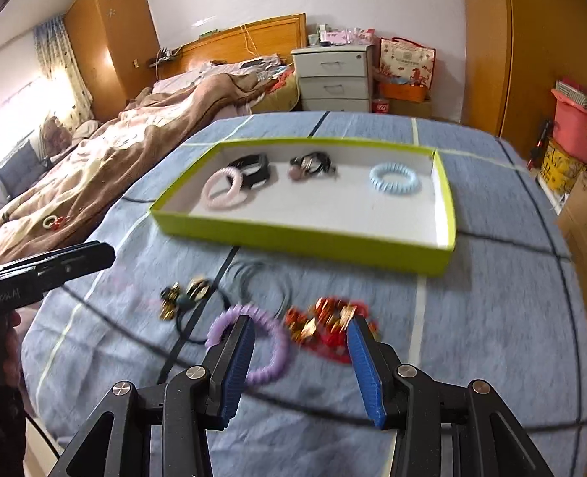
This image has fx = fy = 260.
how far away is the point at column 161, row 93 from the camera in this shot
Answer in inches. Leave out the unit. 59.9
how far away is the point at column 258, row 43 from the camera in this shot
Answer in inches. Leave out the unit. 56.7
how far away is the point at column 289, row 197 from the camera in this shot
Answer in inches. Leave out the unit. 10.3
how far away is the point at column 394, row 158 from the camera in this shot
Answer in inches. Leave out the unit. 10.4
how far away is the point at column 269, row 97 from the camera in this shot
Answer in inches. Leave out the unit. 43.7
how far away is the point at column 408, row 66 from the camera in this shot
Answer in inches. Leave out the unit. 46.7
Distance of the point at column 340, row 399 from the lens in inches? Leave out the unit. 4.9
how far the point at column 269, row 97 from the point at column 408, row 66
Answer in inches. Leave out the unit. 34.6
